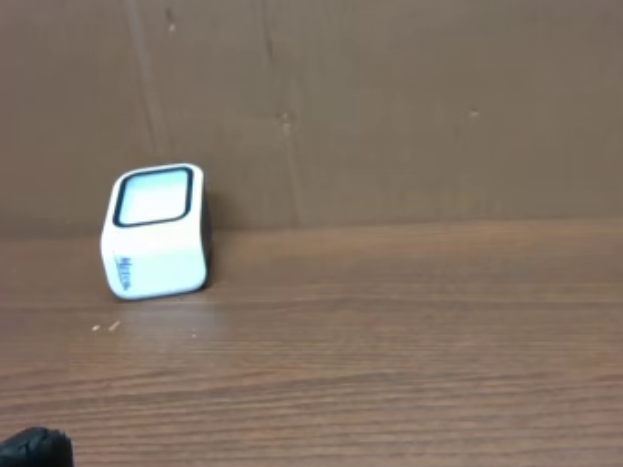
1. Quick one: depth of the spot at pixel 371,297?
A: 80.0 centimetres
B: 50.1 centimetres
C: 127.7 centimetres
B
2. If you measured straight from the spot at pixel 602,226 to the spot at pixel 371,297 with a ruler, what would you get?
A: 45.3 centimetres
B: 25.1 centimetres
B
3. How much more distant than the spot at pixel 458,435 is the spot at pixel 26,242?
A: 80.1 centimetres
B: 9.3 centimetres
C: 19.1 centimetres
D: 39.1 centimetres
D
